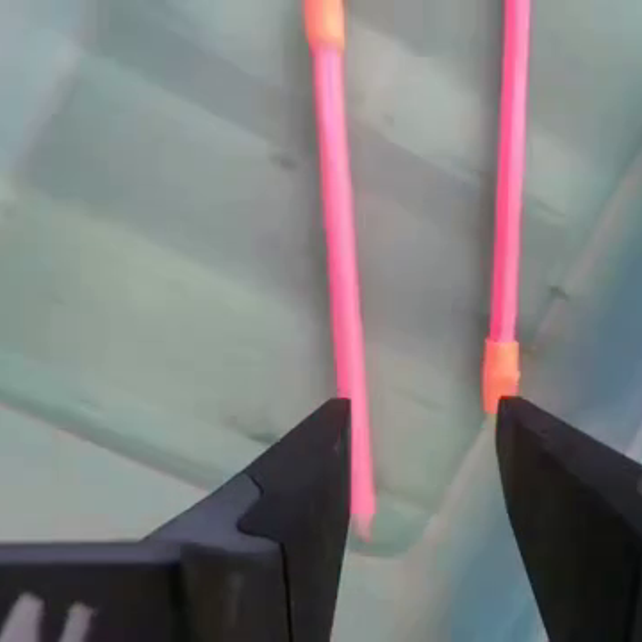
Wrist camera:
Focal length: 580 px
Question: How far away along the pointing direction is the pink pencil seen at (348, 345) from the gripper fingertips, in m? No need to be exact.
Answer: 0.08 m more.

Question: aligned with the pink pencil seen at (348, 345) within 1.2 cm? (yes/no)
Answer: no

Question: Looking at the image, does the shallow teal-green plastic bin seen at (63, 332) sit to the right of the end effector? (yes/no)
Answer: no

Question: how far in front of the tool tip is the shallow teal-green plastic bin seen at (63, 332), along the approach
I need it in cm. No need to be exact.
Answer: 7 cm from the fingertips.

